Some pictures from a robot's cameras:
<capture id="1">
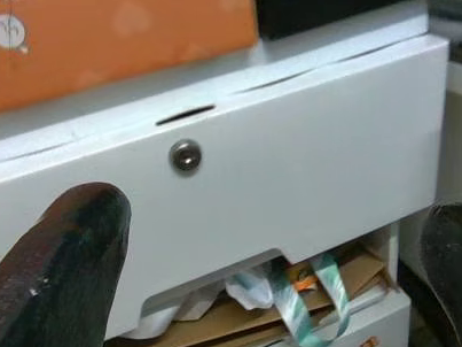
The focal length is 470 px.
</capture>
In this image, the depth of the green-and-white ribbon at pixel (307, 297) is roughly 43.7 cm.
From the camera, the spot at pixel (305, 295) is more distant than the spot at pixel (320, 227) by 6.7 cm.
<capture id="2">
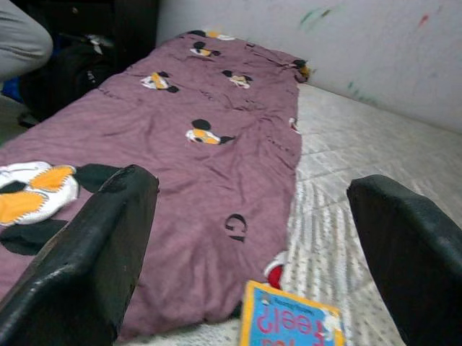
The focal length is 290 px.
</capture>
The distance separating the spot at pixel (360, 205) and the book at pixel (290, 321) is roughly 39.9 cm.
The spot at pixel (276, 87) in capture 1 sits 31.5 cm from the camera.
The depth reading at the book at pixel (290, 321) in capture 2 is 43.3 cm.
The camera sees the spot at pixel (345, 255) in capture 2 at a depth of 58.0 cm.
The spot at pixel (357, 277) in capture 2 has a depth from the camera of 54.4 cm.
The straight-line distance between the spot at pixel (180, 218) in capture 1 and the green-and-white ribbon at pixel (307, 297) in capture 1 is 17.9 cm.
